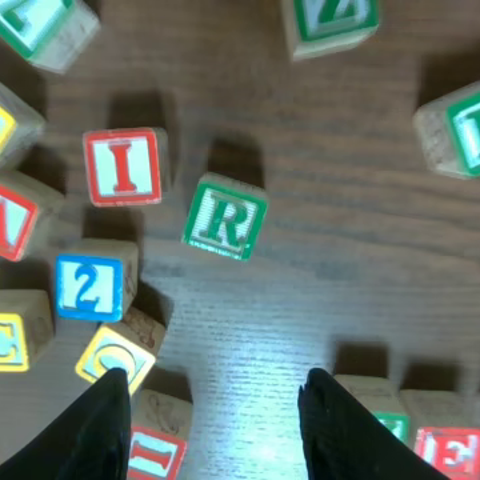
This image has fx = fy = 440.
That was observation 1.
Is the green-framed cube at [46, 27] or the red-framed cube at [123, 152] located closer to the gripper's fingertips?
red-framed cube
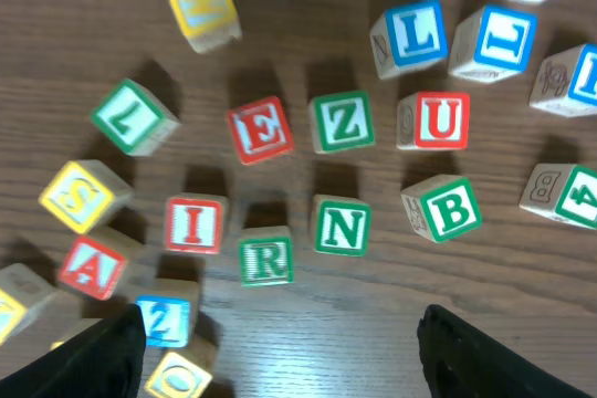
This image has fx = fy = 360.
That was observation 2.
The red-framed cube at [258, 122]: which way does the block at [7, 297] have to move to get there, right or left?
right
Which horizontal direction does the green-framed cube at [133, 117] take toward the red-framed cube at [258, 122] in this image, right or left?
right
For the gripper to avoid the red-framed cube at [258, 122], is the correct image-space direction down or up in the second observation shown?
down
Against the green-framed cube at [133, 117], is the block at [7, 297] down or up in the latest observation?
down
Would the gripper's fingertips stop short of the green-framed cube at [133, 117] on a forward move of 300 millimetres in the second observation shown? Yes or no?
no
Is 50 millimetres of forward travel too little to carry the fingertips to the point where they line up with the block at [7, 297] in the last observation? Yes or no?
yes
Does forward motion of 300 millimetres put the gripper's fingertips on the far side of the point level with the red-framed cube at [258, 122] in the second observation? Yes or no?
yes
